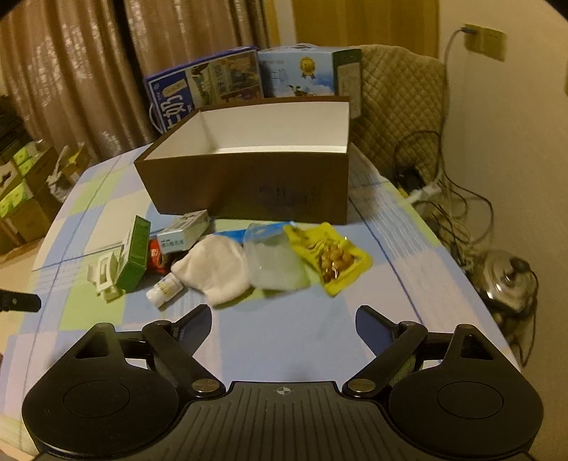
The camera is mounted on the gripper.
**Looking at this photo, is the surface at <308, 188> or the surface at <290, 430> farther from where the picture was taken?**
surface at <308, 188>

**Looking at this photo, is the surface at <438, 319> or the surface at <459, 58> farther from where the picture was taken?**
surface at <459, 58>

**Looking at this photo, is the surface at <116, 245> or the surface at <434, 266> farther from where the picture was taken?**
surface at <116, 245>

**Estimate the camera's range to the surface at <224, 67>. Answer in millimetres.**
521

